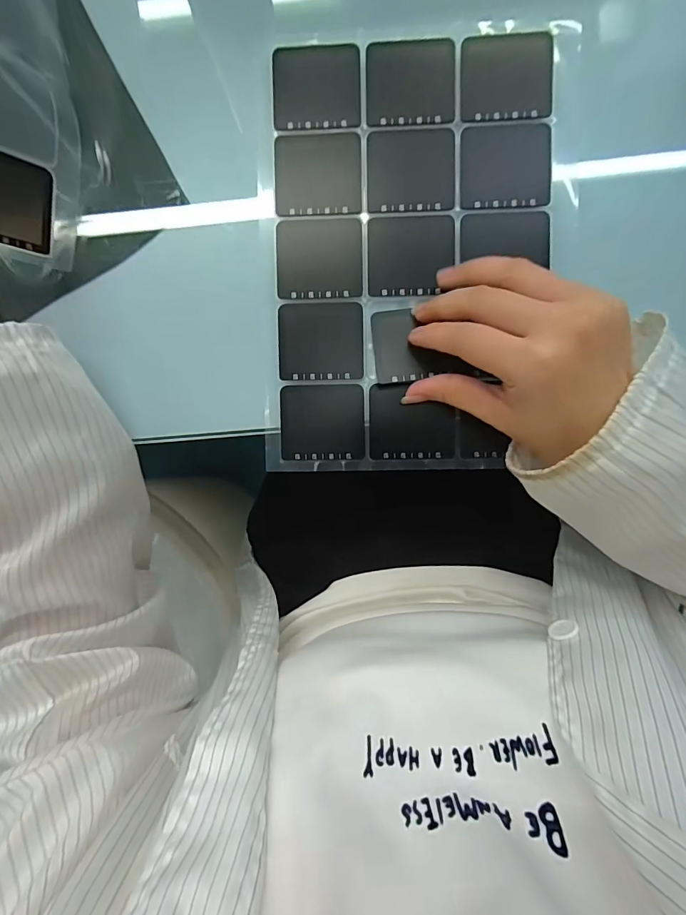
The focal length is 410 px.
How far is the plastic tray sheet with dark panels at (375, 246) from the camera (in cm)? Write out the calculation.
Endpoints: (414, 39), (411, 467)
Physical span ~ 27.4 cm
Span in the image = sqrt((414 - 411)**2 + (467 - 39)**2) = 428 px
Depth = focal length * physical span / span in the image = 410 * 27.4 / 428 = 26.2 cm
